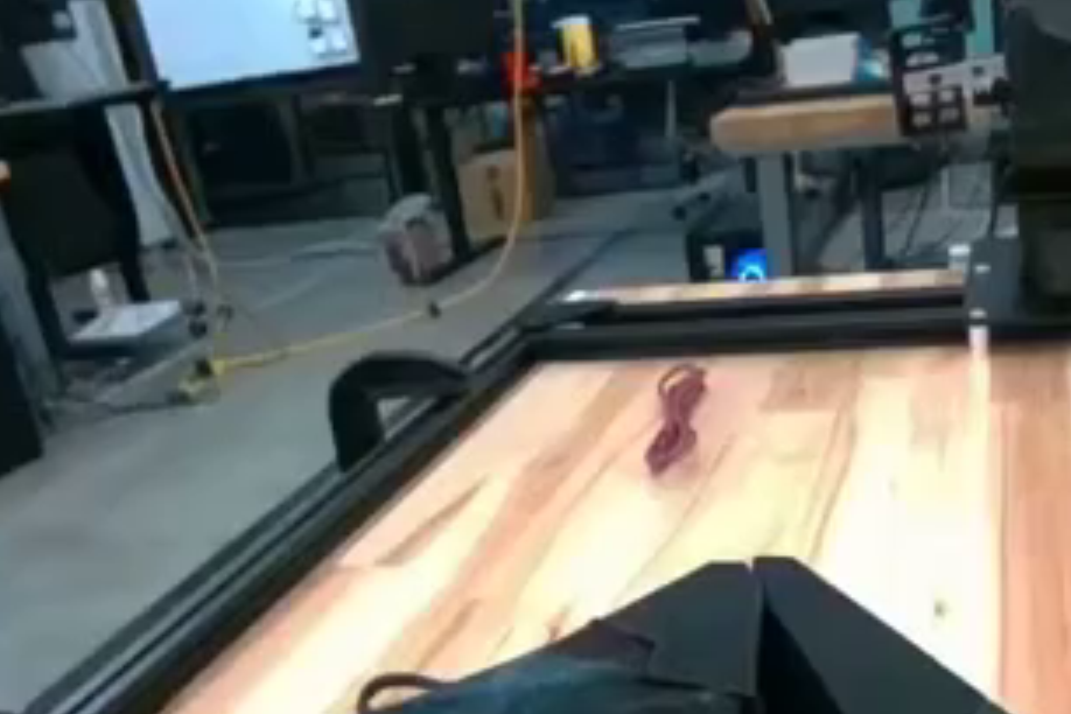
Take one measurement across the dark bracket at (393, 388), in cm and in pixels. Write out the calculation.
Physical size ≈ 8.6 cm
Endpoints: (333, 428), (440, 357)
Size in the image = √((440 - 333)² + (428 - 357)²) = 128 px
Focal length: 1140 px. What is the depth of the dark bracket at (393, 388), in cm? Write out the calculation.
Depth = focal length × physical size / size in the image = 1140 × 8.6 / 128 = 76.6 cm
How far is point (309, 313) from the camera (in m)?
4.474
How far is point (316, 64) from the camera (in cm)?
458.7
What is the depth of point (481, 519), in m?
0.596
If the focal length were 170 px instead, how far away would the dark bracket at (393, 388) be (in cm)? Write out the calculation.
Depth = focal length × physical size / size in the image = 170 × 8.6 / 128 = 11.4 cm
